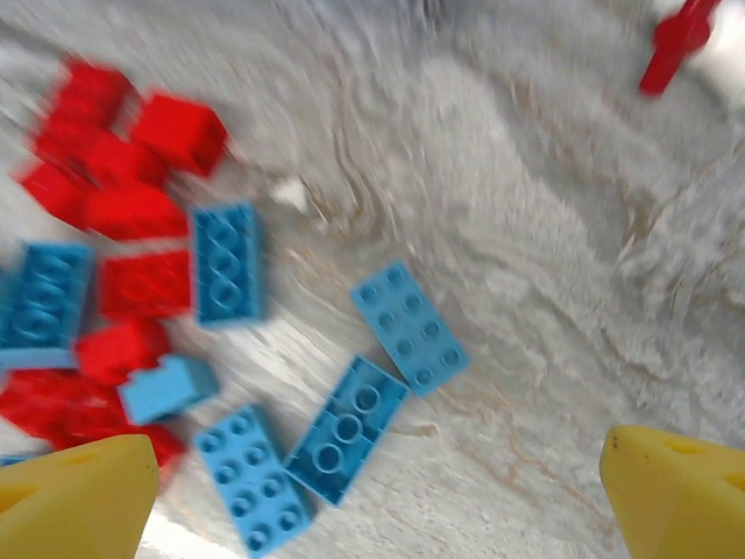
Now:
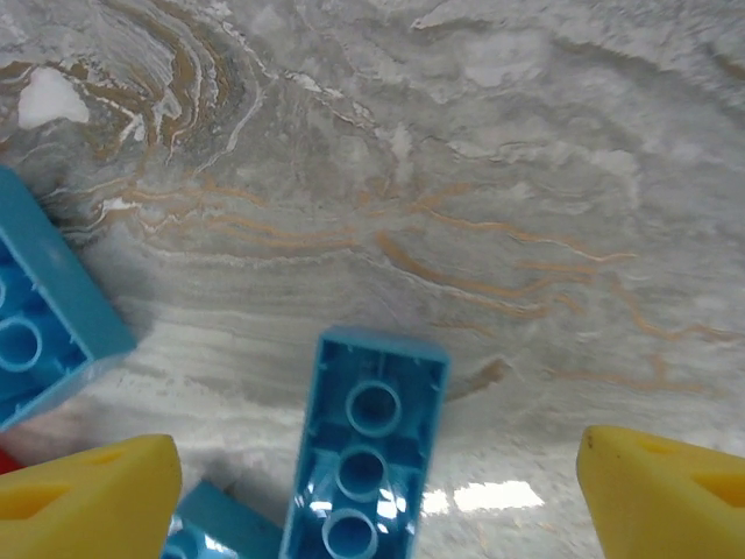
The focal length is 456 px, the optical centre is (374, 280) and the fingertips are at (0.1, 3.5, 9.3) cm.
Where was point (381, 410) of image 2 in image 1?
[368, 405]
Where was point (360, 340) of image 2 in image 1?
[373, 366]
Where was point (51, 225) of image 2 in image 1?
[262, 249]
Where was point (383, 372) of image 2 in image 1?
[378, 386]
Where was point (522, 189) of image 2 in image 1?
[485, 348]
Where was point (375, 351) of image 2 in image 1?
[379, 372]
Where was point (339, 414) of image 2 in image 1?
[348, 395]
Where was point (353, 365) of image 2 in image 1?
[365, 373]
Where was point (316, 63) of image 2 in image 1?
[419, 241]
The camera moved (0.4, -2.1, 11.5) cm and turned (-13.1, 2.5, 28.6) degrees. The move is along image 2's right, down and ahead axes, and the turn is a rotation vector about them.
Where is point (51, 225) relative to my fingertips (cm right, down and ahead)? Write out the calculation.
In image 1: (262, 249)
Lens distortion: small
Without the rotation = (262, 249) rotated by (13.1, -2.5, -28.6) degrees = (211, 210)
Parallax in x = 211 - 51 = 160 px
Pixels from centre = 211 - 374 = -163 px
Depth = (focal length * move right - pixels from centre * move ahead) / parallax = (456 * 0.4 - (-163) * 11.5) / 160 = (182.4 - (-1874.5)) / 160 = 2056.9 / 160 = 12.9 cm
Right of the camera = (x - centre x) * depth / focal length = (51 - 374) * 12.9 / 456 = -9.1 cm
Down from the camera = (y - centre y) * depth / focal length = (225 - 280) * 12.9 / 456 = -1.6 cm
Offset = (right, down, depth) - fingertips = (-9.1, -1.6, 12.9) - (0.1, 3.5, 9.3) = (-9.2, -5.1, 3.6) cm
Would closing now pinch that exact spot? no
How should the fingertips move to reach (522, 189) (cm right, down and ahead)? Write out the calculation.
In image 1: (485, 348)
Lens distortion: small
Without the rotation = (485, 348) rotated by (13.1, -2.5, -28.6) degrees = (459, 191)
Parallax in x = 459 - 522 = -63 px
Pixels from centre = 459 - 374 = 85 px
Depth = (focal length * move right - pixels from centre * move ahead) / parallax = (456 * 0.4 - 85 * 11.5) / (-63) = (182.4 - 977.5) / (-63) = -795.1 / (-63) = 12.6 cm
Right of the camera = (x - centre x) * depth / focal length = (522 - 374) * 12.6 / 456 = 4.1 cm
Down from the camera = (y - centre y) * depth / focal length = (189 - 280) * 12.6 / 456 = -2.5 cm
Offset = (right, down, depth) - fingertips = (4.1, -2.5, 12.6) - (0.1, 3.5, 9.3) = (4.0, -6.0, 3.3) cm
Would closing now pinch that exact spot? no
